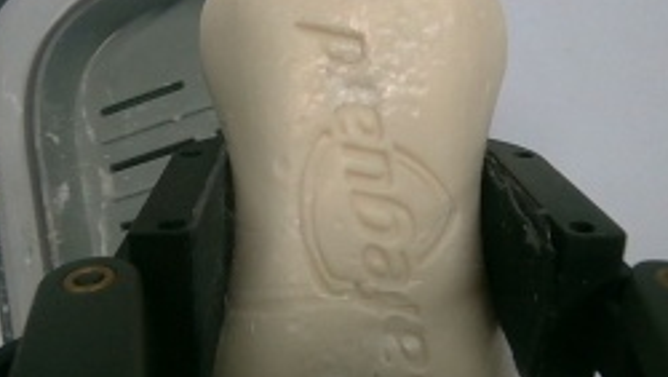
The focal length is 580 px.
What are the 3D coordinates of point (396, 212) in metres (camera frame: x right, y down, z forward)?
(0.009, 0.004, 0.085)

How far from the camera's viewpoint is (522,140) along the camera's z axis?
18.9 cm

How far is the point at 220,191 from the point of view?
0.303ft

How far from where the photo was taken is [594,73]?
0.196 m

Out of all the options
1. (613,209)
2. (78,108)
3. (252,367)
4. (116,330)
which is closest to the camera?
(116,330)

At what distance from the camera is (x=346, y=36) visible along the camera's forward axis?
0.085 metres

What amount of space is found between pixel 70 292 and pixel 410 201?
4.7 centimetres

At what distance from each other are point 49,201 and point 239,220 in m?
0.071

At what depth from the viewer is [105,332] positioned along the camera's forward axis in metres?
0.064

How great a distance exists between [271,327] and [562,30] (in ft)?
0.526

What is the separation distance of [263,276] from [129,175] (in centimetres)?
7.5

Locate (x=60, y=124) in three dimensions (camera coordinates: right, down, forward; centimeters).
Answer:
(-7.0, -1.6, 14.5)

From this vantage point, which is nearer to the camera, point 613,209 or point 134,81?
point 134,81

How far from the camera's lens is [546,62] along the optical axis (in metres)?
0.196

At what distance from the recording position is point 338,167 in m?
0.085

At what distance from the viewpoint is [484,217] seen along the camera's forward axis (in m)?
0.097

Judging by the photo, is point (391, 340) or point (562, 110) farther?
point (562, 110)

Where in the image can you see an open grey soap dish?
(84, 118)
